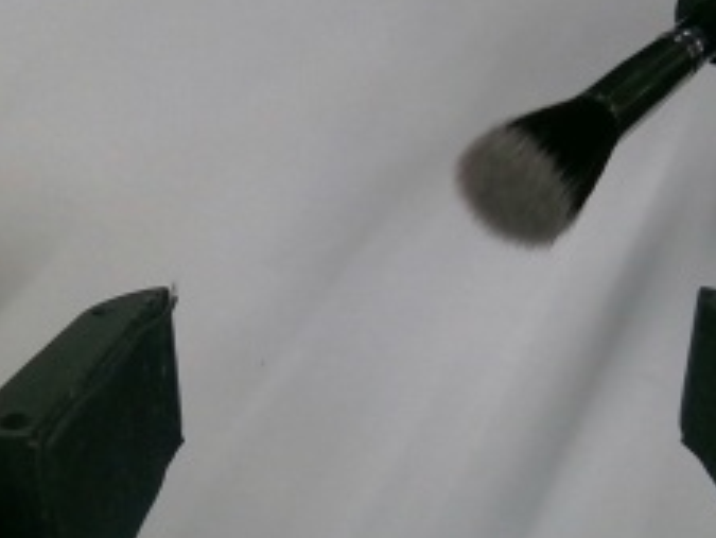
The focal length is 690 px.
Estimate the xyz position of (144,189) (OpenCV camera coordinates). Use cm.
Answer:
(-8.1, -3.0, 26.3)

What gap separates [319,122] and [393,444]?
0.139 meters

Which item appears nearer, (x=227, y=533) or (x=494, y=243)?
(x=227, y=533)

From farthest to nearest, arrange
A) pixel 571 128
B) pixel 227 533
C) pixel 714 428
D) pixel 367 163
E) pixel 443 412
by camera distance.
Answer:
pixel 367 163 → pixel 443 412 → pixel 227 533 → pixel 571 128 → pixel 714 428

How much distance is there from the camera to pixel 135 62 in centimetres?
30.4

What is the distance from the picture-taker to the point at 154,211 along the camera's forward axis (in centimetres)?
25.7

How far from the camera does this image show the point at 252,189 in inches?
10.38

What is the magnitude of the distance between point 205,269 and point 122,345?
164mm

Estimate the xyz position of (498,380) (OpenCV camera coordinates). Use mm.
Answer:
(45, 36, 220)

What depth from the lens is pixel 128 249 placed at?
9.70 inches

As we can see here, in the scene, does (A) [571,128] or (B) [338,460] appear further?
(B) [338,460]

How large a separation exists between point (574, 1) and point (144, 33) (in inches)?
7.99

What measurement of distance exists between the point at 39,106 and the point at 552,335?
0.223m

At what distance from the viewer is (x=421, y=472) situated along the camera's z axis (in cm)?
20.3

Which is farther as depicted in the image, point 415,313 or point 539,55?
point 539,55

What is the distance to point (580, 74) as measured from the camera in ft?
0.999

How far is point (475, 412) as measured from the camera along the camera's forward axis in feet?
0.702

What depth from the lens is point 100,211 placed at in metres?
0.256

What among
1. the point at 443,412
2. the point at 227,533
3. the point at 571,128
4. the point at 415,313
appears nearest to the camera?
the point at 571,128

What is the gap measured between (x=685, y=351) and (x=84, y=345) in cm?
20.5

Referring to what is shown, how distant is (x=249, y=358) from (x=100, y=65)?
0.530 feet

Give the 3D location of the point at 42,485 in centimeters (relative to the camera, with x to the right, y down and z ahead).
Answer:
(-3.0, 2.0, 6.4)

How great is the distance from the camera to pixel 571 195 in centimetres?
12.8
